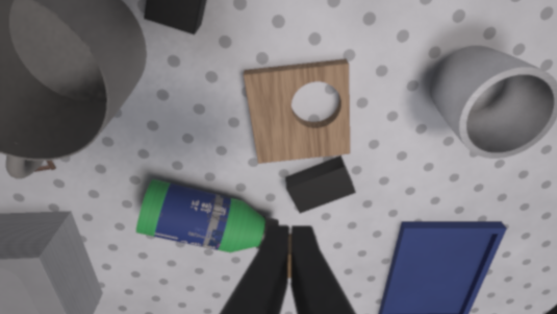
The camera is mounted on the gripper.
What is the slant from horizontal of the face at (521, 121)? 88°
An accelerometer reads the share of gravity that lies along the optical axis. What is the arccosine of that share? 32°
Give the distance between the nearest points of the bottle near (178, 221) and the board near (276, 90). 4.1 cm
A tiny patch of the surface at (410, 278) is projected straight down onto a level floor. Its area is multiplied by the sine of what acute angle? 90°
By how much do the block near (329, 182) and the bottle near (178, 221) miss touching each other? 2.0 cm
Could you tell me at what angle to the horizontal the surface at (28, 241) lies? 90°
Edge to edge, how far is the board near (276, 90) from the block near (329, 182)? 0.8 cm
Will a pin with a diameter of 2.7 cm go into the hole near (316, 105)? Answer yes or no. yes
